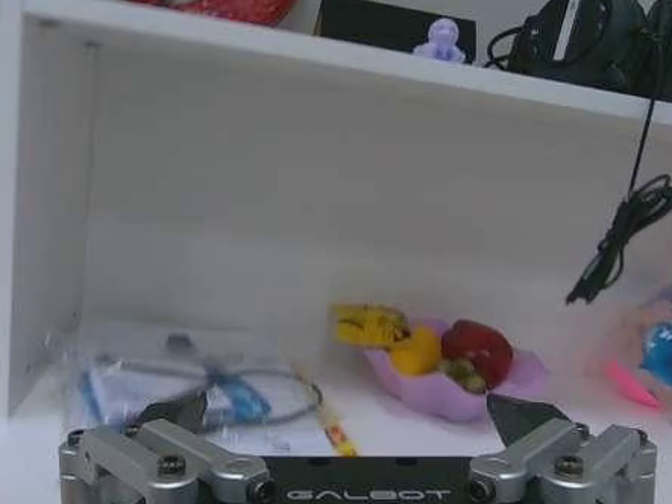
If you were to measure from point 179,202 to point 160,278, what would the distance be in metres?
0.097

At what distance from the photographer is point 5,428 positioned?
0.474 meters

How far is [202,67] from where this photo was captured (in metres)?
0.668

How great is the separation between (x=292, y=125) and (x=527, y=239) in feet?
1.110

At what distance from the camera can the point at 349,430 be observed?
1.861ft

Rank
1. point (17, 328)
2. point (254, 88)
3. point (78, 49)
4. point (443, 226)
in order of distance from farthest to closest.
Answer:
1. point (443, 226)
2. point (254, 88)
3. point (78, 49)
4. point (17, 328)

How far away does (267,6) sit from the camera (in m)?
0.599

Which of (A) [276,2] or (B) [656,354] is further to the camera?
(B) [656,354]

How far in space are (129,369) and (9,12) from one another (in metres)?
0.296

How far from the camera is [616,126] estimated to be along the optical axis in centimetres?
60.5

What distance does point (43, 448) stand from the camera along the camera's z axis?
1.495 ft

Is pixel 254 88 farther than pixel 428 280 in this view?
No

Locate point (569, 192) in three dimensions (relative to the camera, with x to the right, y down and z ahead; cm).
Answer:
(30.2, -7.7, 77.5)

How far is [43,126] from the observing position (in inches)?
19.47

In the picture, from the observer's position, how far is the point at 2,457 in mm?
437

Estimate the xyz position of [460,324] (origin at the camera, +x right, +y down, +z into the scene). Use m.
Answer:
(0.149, 0.087, 0.717)

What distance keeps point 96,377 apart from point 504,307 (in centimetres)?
52.3

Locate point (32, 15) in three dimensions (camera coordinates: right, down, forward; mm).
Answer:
(-223, -173, 431)

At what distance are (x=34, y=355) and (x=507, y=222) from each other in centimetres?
56.9

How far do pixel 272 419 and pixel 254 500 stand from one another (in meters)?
0.419

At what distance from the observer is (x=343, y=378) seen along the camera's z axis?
68.5cm

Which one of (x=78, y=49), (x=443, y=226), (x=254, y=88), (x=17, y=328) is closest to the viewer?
(x=17, y=328)

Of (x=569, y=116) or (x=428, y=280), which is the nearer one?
(x=569, y=116)
